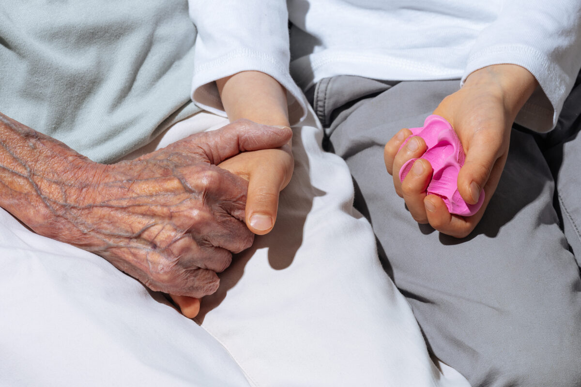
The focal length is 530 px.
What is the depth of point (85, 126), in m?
0.430
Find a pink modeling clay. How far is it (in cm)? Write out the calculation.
Pixel: (443, 164)
Opposite edges: (427, 118), (461, 214)
Size in the image = √((461 - 427)² + (214 - 118)²) = 102 px
Physical size ≈ 7.5 cm
Distance from the camera = focal length · physical size / size in the image = 530 · 7.5 / 102 = 39.0 cm
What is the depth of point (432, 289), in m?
0.408
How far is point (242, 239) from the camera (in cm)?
38.2
